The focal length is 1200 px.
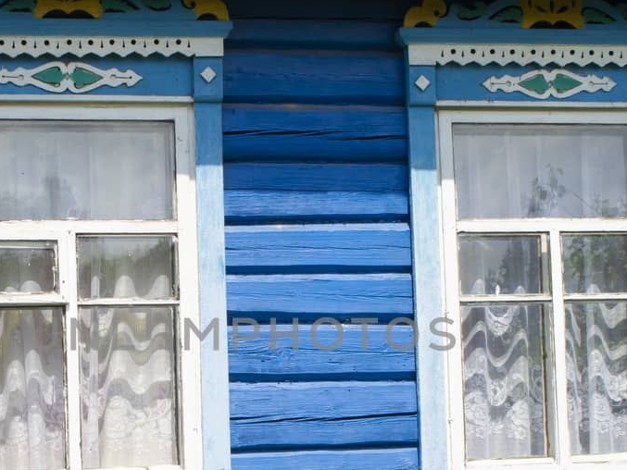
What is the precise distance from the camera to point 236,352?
468 cm

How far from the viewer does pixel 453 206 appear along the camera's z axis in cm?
494

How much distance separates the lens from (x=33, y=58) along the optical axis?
4655mm

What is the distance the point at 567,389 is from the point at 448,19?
1597mm

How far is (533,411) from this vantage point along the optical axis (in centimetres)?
504

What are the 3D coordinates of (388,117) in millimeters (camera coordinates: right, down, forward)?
(300, -473, 4932)

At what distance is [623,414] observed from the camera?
5.09m

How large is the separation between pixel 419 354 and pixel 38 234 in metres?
1.58

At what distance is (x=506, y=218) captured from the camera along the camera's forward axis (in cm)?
506

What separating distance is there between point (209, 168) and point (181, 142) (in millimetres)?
159

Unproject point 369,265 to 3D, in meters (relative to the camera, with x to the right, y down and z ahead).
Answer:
(0.22, 0.13, 4.84)

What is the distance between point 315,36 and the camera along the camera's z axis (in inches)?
194

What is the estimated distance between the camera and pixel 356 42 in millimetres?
4956

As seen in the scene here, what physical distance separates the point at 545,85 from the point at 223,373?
70.0 inches

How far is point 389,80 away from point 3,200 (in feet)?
5.31

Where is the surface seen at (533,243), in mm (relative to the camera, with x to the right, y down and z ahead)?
(919, 41, 5107)

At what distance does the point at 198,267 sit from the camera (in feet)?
15.4

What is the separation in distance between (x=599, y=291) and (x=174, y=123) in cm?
191
